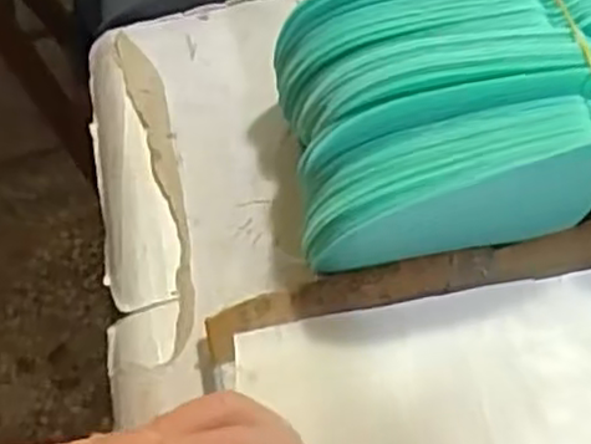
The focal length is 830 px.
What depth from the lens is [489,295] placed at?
0.331 metres

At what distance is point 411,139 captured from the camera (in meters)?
0.318

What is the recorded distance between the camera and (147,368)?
352 mm

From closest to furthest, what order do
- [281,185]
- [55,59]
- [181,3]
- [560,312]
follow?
[560,312] → [281,185] → [181,3] → [55,59]

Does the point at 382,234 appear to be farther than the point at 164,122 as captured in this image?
No

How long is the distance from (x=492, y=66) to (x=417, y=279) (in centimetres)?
9.1

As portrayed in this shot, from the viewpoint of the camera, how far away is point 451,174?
11.87 inches

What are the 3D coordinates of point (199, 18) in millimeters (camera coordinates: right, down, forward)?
(-50, -110, 453)

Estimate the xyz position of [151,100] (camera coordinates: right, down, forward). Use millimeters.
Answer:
(-70, -61, 428)

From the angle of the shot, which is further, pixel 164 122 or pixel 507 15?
pixel 164 122

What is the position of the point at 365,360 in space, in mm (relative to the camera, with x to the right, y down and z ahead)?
(28, 53, 329)

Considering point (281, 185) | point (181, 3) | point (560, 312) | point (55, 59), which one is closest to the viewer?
point (560, 312)

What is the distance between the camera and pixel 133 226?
1.281 ft

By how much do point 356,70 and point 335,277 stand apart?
0.086 meters

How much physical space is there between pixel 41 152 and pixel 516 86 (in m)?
1.015

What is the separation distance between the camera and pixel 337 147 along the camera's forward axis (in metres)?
0.335

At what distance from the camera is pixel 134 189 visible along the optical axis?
0.402 metres

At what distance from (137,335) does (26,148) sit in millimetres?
957

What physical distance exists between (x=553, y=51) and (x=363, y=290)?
12.4 cm

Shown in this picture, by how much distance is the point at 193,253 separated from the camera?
1.235 feet

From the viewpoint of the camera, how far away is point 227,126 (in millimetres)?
413

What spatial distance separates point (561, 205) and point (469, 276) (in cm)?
4.8
